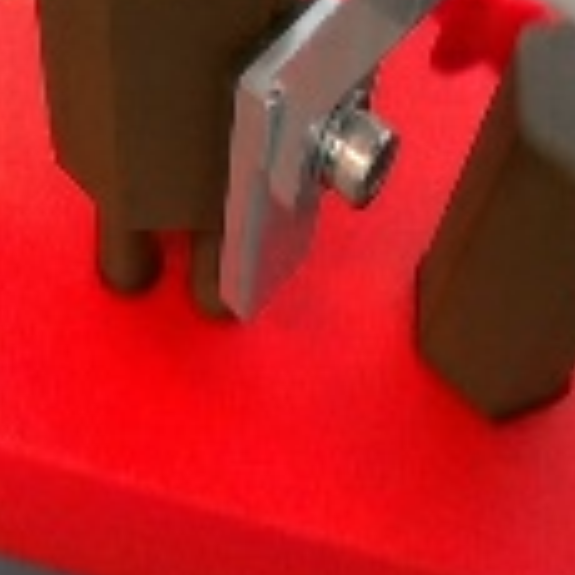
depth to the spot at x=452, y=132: 20 cm
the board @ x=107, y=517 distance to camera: 16 cm
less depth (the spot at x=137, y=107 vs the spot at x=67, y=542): the spot at x=137, y=107
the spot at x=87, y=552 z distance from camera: 17 cm
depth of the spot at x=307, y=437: 16 cm
